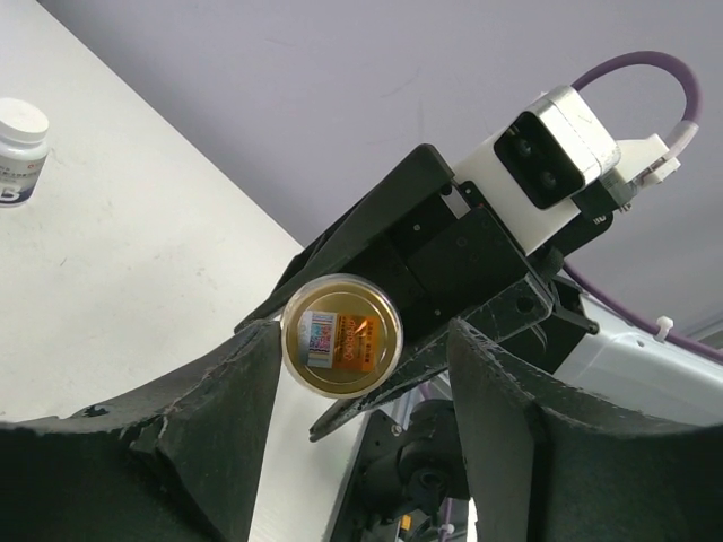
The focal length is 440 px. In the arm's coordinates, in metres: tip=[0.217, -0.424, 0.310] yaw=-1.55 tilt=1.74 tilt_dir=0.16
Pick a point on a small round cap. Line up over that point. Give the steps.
Small round cap: at (24, 123)
Where the gripper would land: (362, 329)
Offset right in the picture ≈ -0.203 m
Offset up in the picture ≈ 0.241 m
Picture right, in the arm's axes = (cos(yaw), sin(yaw)) = (cos(-1.55), sin(-1.55)) = (0.021, -1.000)
Picture up, in the arm's axes = (-sin(yaw), cos(yaw)) = (1.000, 0.021)
Move = offset right × picture right + offset up × picture up = -0.203 × (0.021, -1.000) + 0.241 × (1.000, 0.021) = (0.237, 0.208) m
New position = tip + move = (0.217, -0.424) + (0.237, 0.208) = (0.454, -0.216) m
Distance to move = √(0.237² + 0.208²) = 0.315 m
Lined up before the move (within 0.02 m)? 0.315 ≥ 0.02, so no
